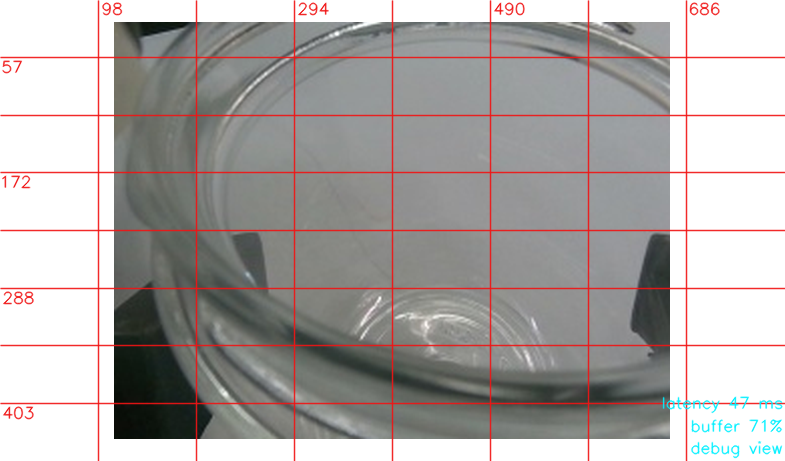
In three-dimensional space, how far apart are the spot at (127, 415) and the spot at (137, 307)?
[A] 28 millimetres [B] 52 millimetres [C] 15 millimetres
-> C
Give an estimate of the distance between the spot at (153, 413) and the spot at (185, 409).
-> 6 millimetres
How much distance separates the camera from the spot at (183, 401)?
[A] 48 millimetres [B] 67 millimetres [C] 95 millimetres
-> B
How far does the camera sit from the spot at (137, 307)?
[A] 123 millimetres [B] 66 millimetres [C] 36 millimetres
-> B
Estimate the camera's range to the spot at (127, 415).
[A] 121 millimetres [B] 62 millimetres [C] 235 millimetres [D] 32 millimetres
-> B
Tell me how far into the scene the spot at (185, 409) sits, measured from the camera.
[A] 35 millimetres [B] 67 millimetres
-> B
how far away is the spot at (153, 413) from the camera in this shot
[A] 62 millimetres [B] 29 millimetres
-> A
